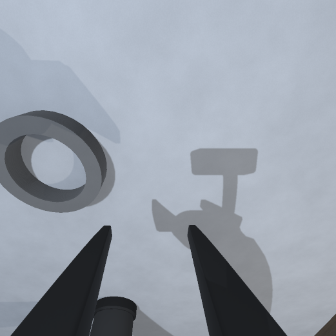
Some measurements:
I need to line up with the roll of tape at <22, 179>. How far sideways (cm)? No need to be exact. 14 cm left
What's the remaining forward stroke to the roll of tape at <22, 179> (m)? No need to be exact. 0.08 m
